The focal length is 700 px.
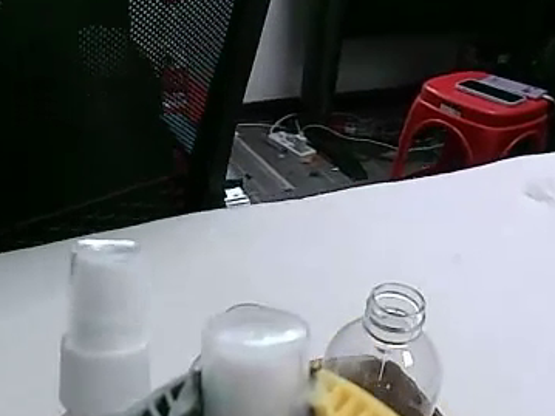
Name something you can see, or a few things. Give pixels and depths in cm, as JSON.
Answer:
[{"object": "black chair", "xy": [14, 51], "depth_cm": 47.8}]

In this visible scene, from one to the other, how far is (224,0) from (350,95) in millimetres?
1878

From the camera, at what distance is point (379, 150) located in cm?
222.2

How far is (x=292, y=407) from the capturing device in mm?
120

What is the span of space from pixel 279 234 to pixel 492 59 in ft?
6.599

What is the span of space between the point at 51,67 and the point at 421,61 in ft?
6.756

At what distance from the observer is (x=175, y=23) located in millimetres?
531

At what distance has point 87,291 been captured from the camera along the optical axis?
0.170 m

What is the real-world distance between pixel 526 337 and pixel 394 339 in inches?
7.97

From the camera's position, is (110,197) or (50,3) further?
(110,197)

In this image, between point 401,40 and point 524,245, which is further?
point 401,40

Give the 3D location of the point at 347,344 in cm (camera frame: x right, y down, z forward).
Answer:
(2.4, 4.7, 24.0)

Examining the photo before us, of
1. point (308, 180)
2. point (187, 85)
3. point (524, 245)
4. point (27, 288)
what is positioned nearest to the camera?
point (27, 288)

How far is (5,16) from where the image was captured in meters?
0.453

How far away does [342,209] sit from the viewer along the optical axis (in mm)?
505

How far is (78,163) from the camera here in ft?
1.932

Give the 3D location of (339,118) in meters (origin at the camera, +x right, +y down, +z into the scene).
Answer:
(0.210, -0.303, 2.389)

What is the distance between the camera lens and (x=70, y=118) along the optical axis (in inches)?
21.58
